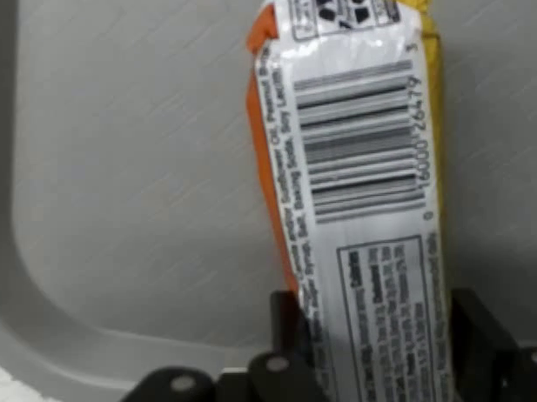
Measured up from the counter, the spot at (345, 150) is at 4.8 centimetres.
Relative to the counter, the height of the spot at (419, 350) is 4.5 centimetres.
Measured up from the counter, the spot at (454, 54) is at 0.0 centimetres.
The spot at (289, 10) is 4.7 centimetres above the counter.
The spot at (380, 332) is 4.5 centimetres above the counter.
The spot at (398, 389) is 4.4 centimetres above the counter.
